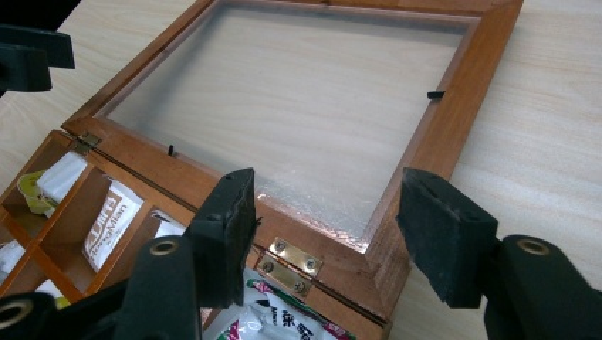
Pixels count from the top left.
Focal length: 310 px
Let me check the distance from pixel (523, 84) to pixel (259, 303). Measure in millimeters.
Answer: 184
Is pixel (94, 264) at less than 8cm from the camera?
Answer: No.
